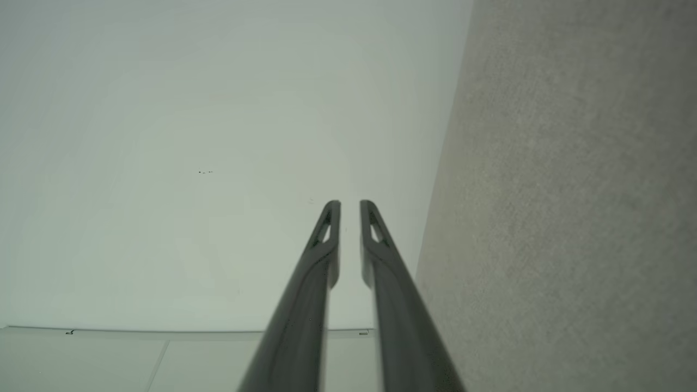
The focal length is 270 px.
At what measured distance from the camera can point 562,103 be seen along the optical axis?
15.6 cm

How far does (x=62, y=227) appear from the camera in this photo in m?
0.711

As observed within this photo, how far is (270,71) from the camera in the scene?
0.518m

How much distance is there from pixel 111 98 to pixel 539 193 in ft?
2.469

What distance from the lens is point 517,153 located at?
0.652ft

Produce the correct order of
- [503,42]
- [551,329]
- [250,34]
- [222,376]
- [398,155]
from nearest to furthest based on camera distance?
1. [551,329]
2. [503,42]
3. [250,34]
4. [398,155]
5. [222,376]

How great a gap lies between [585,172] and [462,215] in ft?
0.525

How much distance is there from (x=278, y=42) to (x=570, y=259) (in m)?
0.532

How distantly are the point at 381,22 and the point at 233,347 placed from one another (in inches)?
38.71

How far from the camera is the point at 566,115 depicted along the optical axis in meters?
0.153

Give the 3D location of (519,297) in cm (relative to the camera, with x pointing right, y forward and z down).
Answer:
(13.2, 19.7, 8.0)

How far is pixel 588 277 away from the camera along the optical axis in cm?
14.1

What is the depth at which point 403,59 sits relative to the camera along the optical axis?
50.2cm

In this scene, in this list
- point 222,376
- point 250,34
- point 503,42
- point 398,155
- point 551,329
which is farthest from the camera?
point 222,376

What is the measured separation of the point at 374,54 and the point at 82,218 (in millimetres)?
867

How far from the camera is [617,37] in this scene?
121mm

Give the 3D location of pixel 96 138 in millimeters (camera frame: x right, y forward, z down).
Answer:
(-571, 587, -123)

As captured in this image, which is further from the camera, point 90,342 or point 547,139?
point 90,342

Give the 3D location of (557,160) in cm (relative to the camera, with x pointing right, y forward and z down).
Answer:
(13.1, 16.0, -2.0)

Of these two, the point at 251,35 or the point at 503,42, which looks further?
the point at 251,35

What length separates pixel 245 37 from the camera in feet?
1.598

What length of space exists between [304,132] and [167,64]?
0.972 feet

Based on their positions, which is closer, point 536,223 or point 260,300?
point 536,223
